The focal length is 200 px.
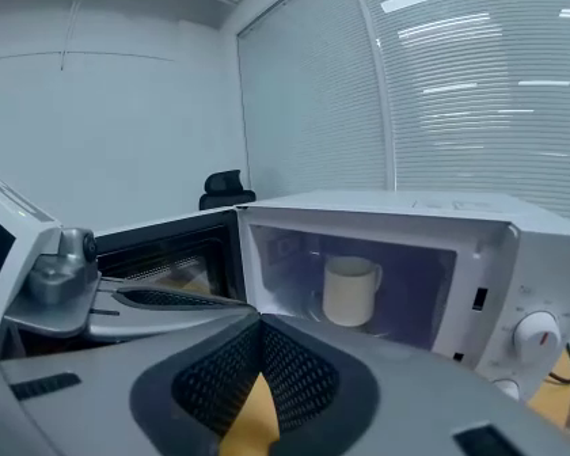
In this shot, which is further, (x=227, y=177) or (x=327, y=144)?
(x=227, y=177)

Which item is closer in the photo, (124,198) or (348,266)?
(348,266)

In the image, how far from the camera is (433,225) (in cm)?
17.4

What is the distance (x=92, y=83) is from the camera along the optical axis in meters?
0.883

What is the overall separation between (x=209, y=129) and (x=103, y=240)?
67.51 inches

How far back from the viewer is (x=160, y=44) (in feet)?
3.799

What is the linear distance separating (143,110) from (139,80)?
0.260 metres

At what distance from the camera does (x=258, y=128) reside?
4.860 feet

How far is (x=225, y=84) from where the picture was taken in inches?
62.69

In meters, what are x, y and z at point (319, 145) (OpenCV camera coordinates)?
(0.215, -0.492, 1.184)

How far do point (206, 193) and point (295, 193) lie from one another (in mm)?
705

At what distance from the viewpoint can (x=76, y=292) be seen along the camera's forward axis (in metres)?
0.074

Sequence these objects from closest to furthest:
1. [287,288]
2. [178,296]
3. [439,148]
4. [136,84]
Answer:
[178,296]
[287,288]
[439,148]
[136,84]

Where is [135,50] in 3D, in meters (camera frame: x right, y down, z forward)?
(-1.144, -1.407, 1.031)

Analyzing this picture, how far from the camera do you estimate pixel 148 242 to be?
22.2cm

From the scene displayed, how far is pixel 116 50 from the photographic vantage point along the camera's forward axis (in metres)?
0.929

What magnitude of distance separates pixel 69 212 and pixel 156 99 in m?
1.061
